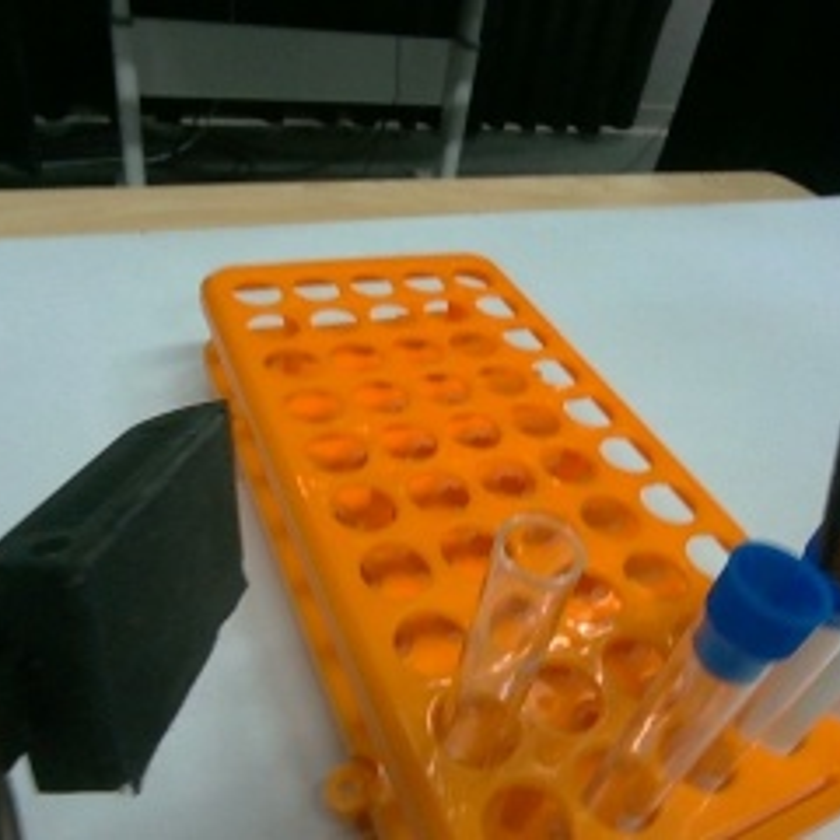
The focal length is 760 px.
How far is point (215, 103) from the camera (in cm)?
201.1
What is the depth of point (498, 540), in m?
0.123
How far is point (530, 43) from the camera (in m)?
2.281
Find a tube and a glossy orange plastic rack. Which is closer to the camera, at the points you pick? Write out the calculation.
Tube: at (537, 568), depth ≈ 13.1 cm
Glossy orange plastic rack: at (432, 421), depth ≈ 23.8 cm
Comparison: 13.1 < 23.8
Closer: tube
